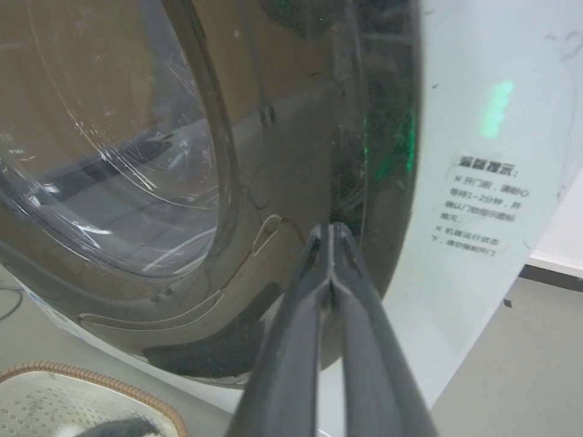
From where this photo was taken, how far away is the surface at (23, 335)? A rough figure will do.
Approximately 58 cm.
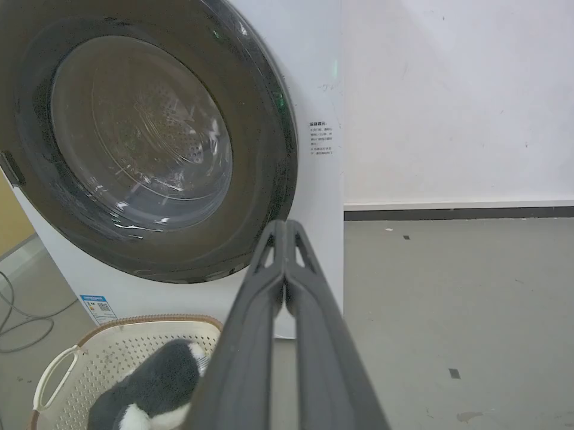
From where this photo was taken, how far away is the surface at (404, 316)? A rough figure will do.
Approximately 70 cm.
